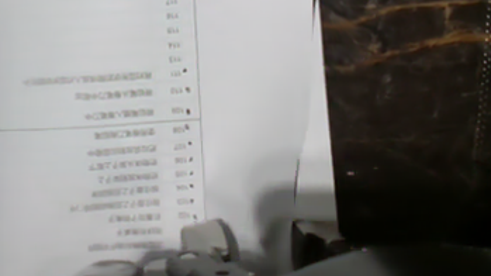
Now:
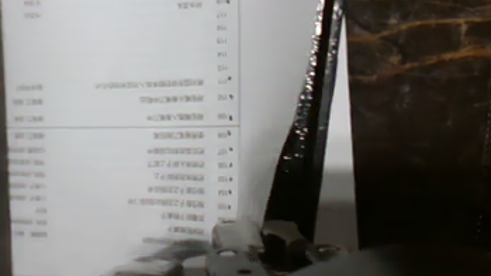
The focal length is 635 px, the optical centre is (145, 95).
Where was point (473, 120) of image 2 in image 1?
[461, 111]
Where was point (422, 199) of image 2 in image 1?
[409, 198]
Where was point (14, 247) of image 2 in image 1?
out of view
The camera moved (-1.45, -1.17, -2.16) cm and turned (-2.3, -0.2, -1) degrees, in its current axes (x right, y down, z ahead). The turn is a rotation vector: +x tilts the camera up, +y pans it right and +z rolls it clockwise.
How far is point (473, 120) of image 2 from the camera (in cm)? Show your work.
Same point in image 1: (461, 111)
Lens distortion: small
Corrected for the turn = (461, 111) rotated by (2.3, 0.2, 1) degrees = (464, 91)
Disparity in y = 91 - 120 = -29 px
Pixels from centre = 91 - 95 = -4 px
Depth = (focal length * move down - pixels from centre * move ahead) / disparity = (635 * (-1.17) - (-4) * (-2.16)) / (-29) = (-742.95 - 8.64) / (-29) = -751.59 / (-29) = 25.9 cm
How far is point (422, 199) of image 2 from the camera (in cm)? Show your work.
Same point in image 1: (409, 198)
Lens distortion: small
Corrected for the turn = (409, 198) rotated by (2.3, 0.2, 1) degrees = (408, 177)
Disparity in y = 177 - 199 = -22 px
Pixels from centre = 177 - 95 = 82 px
Depth = (focal length * move down - pixels from centre * move ahead) / disparity = (635 * (-1.17) - 82 * (-2.16)) / (-22) = (-742.95 - (-177.12)) / (-22) = -565.83 / (-22) = 25.7 cm
